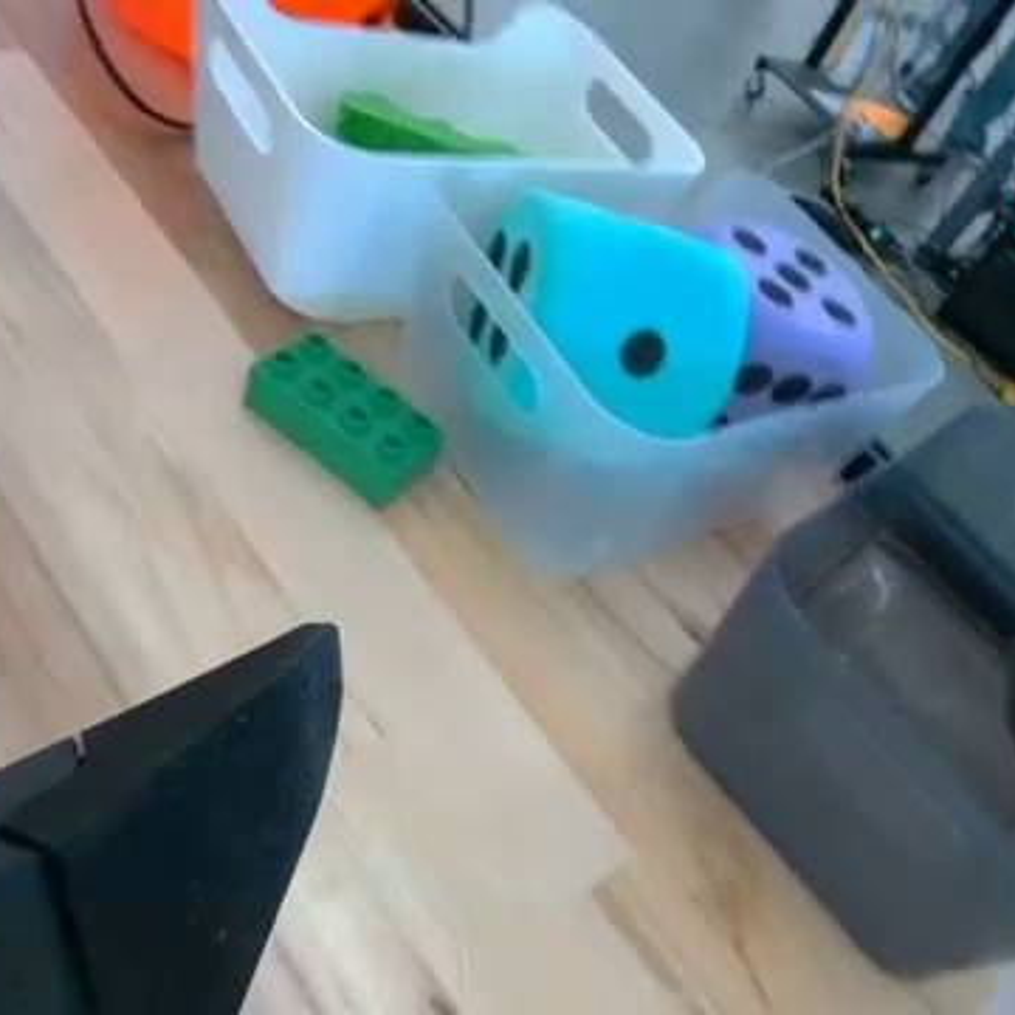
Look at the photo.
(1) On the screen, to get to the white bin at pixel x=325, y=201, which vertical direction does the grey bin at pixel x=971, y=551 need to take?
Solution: up
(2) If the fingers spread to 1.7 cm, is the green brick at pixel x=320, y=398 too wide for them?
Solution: yes
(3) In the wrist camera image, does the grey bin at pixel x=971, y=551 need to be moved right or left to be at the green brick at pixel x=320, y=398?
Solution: left
